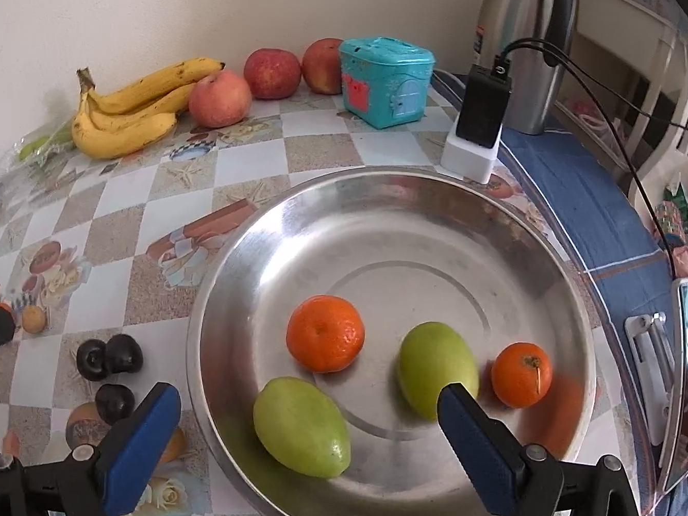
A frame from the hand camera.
Q1. When the black adapter and the orange near (326, 332) are slid together sideways, which edge of the black adapter makes contact, left or right?
A1. left

Q2. Would the orange near (326, 332) have to move rightward in the image to sit directly above or below the black adapter?
A2. yes

Q3. Standing equally far from each, which of the teal box near (386, 73) or the orange near (326, 332) would call for the longer focal length to fill the shot?
A3. the orange

